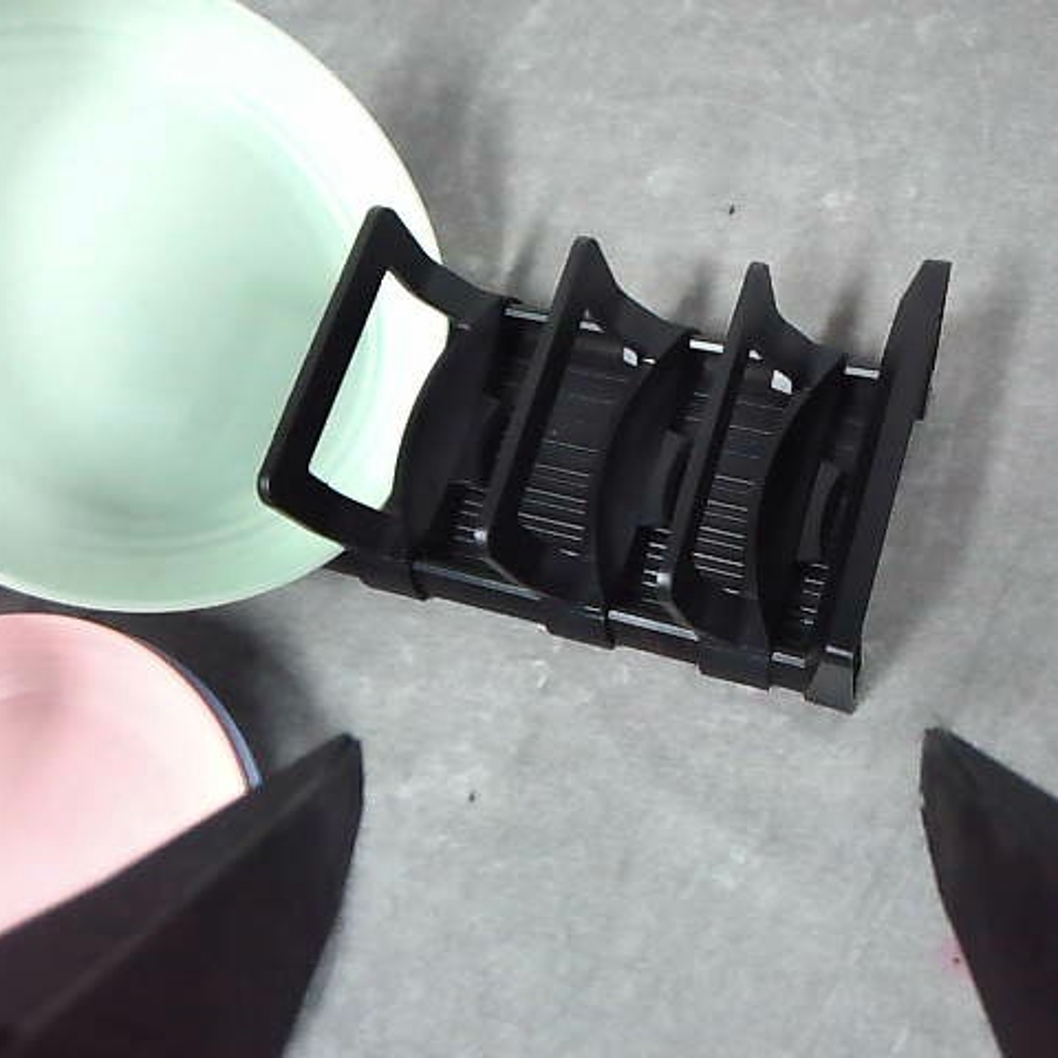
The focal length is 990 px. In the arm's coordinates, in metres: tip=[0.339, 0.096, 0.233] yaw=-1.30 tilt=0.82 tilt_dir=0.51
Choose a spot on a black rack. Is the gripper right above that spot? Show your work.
Black rack: pixel (616, 479)
Where the gripper would land: (803, 887)
Gap right in the picture ≈ -0.050 m
Gap up in the picture ≈ 0.125 m
Picture right, in the arm's axes = (cos(yaw), sin(yaw)) = (cos(-1.30), sin(-1.30)) = (0.267, -0.964)
Picture up, in the arm's axes = (-sin(yaw), cos(yaw)) = (0.964, 0.267)
Move = gap right × picture right + gap up × picture up = -0.050 × (0.267, -0.964) + 0.125 × (0.964, 0.267) = (0.107, 0.082) m
Target = tip + move = (0.339, 0.096) + (0.107, 0.082) = (0.446, 0.178) m
Length of the move = √(0.107² + 0.082²) = 0.135 m
Lined up (within 0.02 m)? 0.135 ≥ 0.02, so no
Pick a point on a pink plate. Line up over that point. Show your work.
Pink plate: pixel (73, 750)
Where the gripper would land: (803, 887)
Gap right in the picture ≈ -0.260 m
Gap up in the picture ≈ 0.048 m
Picture right, in the arm's axes = (cos(yaw), sin(yaw)) = (cos(-1.30), sin(-1.30)) = (0.267, -0.964)
Picture up, in the arm's axes = (-sin(yaw), cos(yaw)) = (0.964, 0.267)
Move = gap right × picture right + gap up × picture up = -0.260 × (0.267, -0.964) + 0.048 × (0.964, 0.267) = (-0.023, 0.263) m
Target = tip + move = (0.339, 0.096) + (-0.023, 0.263) = (0.316, 0.359) m
Length of the move = √((-0.023)² + 0.263²) = 0.264 m
Lined up already (within 0.02 m)? 0.264 ≥ 0.02, so no
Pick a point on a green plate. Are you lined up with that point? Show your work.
Green plate: pixel (150, 177)
Where the gripper would land: (803, 887)
Gap right in the picture ≈ -0.190 m
Gap up in the picture ≈ 0.214 m
Picture right, in the arm's axes = (cos(yaw), sin(yaw)) = (cos(-1.30), sin(-1.30)) = (0.267, -0.964)
Picture up, in the arm's axes = (-sin(yaw), cos(yaw)) = (0.964, 0.267)
Move = gap right × picture right + gap up × picture up = -0.190 × (0.267, -0.964) + 0.214 × (0.964, 0.267) = (0.156, 0.240) m
Target = tip + move = (0.339, 0.096) + (0.156, 0.240) = (0.495, 0.336) m
Length of the move = √(0.156² + 0.240²) = 0.286 m
Lined up (within 0.02 m)? 0.286 ≥ 0.02, so no
